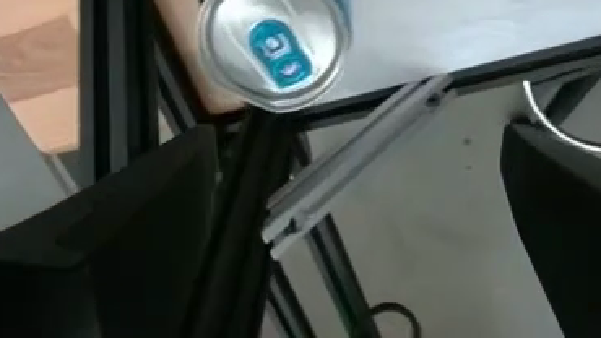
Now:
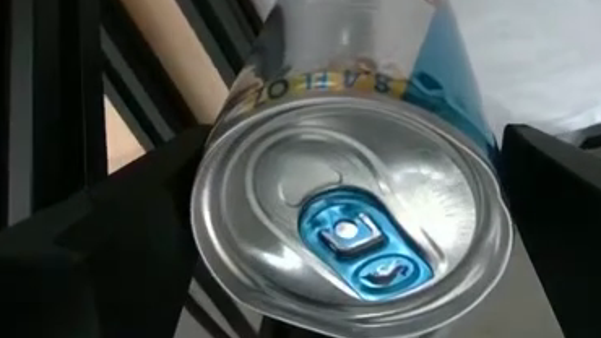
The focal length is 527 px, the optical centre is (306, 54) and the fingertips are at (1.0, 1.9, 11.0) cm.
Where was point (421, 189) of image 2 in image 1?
[318, 31]
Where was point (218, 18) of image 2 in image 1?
out of view
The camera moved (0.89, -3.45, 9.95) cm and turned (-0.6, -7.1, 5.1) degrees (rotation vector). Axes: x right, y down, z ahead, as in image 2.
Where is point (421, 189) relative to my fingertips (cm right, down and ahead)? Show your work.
Match in image 1: (318, 31)
Lens distortion: small
With the camera's turn undone = (318, 31) rotated by (0.6, 7.1, -5.1) degrees = (381, 21)
Shift in y = 21 - 189 = -168 px
Pixels from centre = 21 - 54 = -33 px
Depth = (focal length * move down - pixels from centre * move ahead) / shift = (527 * (-3.45) - (-33) * 9.95) / (-168) = (-1818.15 - (-328.35)) / (-168) = -1489.8 / (-168) = 8.9 cm
Right of the camera = (x - centre x) * depth / focal length = (421 - 306) * 8.9 / 527 = 1.9 cm
Down from the camera = (y - centre y) * depth / focal length = (189 - 54) * 8.9 / 527 = 2.3 cm
From the fingertips = (right, down, depth) - fingertips = (1.9, 2.3, 8.9) - (1.0, 1.9, 11.0) = (0.9, 0.4, -2.1) cm
If I closed now, would that point be between the fingertips? yes
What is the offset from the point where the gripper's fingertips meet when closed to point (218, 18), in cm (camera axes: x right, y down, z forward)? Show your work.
Match in image 1: out of view, so can't triangulate
Depth by eye ≈ 21.9 cm
Right of the camera = (x - centre x) * depth / focal length = (218 - 306) * 21.9 / 527 = -3.7 cm
Down from the camera = (y - centre y) * depth / focal length = (18 - 54) * 21.9 / 527 = -1.5 cm
From the fingertips = (right, down, depth) - fingertips = (-3.7, -1.5, 21.9) - (1.0, 1.9, 11.0) = (-4.7, -3.4, 10.9) cm
If I closed now, would that point be between the fingertips? no
